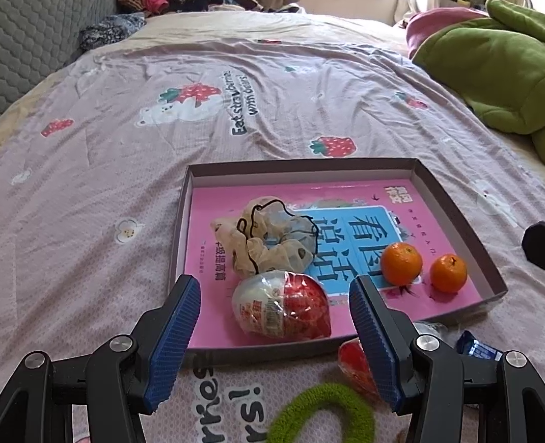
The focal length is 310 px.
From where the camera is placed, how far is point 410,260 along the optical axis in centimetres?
26.3

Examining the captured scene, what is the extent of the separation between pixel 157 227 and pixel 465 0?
10.965 ft

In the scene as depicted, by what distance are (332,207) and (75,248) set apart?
0.952 ft

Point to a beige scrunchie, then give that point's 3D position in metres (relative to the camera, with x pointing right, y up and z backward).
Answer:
[268, 238], at (-0.004, -0.015, -0.282)

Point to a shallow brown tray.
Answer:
[452, 211]

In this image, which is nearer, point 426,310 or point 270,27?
point 426,310

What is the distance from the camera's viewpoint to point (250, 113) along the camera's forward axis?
50.2 centimetres

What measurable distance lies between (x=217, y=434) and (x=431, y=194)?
0.352 m

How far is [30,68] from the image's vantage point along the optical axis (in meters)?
0.656

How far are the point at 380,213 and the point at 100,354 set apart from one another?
1.090 ft

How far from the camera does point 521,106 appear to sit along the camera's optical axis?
0.503 metres

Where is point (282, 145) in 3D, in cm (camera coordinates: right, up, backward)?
(1.5, 11.1, -44.9)

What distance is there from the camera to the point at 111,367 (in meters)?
0.067

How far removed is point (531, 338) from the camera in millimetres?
221

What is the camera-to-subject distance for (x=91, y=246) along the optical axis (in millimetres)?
286

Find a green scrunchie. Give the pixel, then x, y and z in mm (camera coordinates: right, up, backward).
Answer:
(319,437), at (31, -149, -178)

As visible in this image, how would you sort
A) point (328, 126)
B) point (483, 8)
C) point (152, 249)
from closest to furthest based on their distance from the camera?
point (152, 249)
point (328, 126)
point (483, 8)

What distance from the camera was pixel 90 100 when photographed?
0.527m

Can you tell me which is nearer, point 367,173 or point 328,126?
point 367,173

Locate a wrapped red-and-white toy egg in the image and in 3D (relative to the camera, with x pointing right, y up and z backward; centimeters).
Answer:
(283, 307), at (0.7, -5.9, -21.1)

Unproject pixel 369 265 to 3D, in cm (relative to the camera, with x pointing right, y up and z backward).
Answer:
(9.4, -4.4, -29.6)
